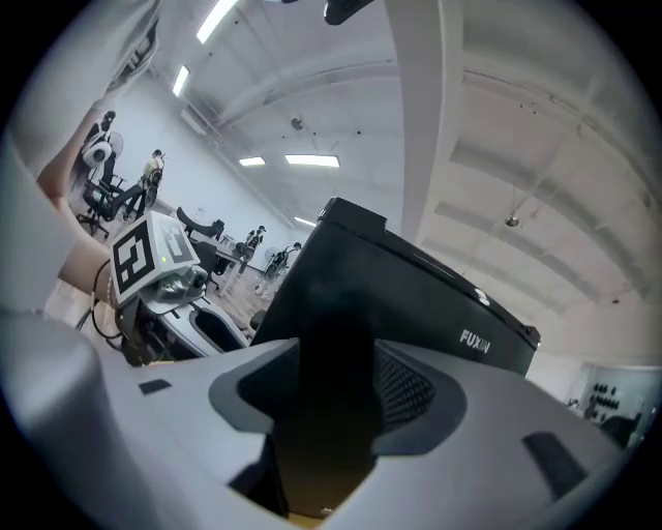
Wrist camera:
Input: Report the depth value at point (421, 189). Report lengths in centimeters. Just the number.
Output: 112.2
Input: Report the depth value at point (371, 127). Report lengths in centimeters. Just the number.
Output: 213.7
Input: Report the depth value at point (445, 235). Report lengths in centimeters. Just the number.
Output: 353.3
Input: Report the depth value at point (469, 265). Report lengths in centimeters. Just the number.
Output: 376.5
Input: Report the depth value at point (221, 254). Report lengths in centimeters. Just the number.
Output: 245.0
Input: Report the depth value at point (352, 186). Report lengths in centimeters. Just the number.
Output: 396.2
